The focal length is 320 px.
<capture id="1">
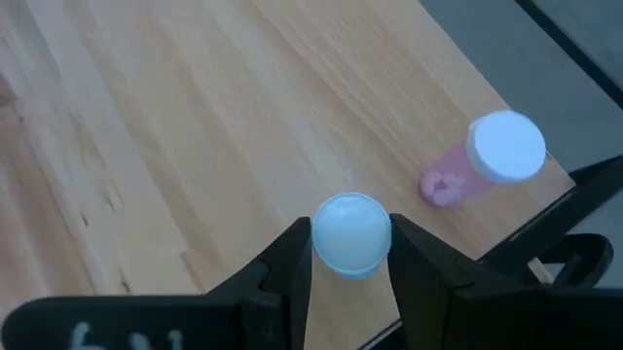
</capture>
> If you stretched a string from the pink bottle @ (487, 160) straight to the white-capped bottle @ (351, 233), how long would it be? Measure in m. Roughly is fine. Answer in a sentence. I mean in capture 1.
The distance is about 0.06 m.
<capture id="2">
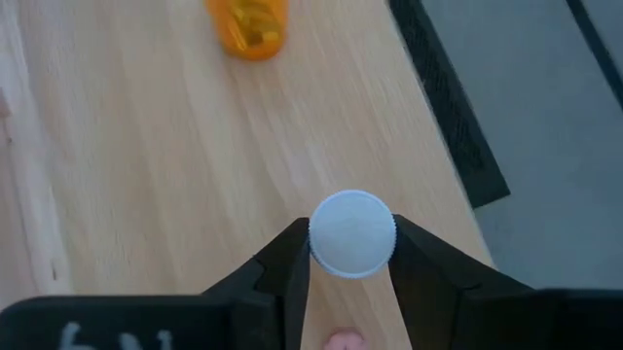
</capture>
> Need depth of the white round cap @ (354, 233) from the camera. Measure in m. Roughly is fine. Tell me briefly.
About 0.09 m from the camera.
